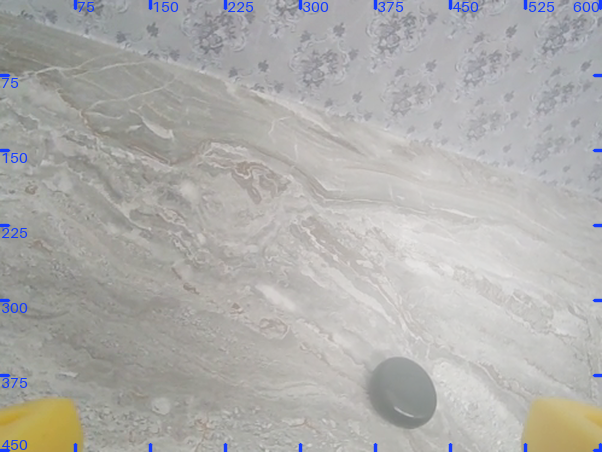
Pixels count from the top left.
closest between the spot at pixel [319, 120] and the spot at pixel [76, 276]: spot at pixel [76, 276]
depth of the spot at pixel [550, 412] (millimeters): 82
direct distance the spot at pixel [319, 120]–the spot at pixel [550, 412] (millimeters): 463
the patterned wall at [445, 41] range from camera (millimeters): 514
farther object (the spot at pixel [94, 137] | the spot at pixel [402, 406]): spot at pixel [94, 137]
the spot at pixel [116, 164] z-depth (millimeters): 363
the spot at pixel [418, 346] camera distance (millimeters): 375
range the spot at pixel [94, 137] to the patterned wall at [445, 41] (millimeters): 369
